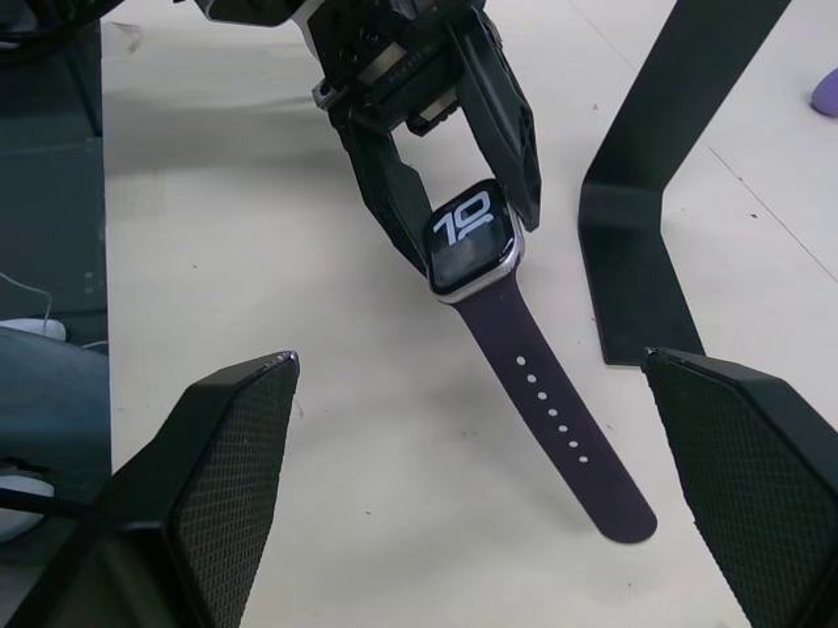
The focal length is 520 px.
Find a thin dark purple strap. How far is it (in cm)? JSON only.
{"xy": [499, 319], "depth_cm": 15.2}
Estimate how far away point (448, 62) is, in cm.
17.9
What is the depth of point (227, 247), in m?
0.256
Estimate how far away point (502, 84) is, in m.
0.163
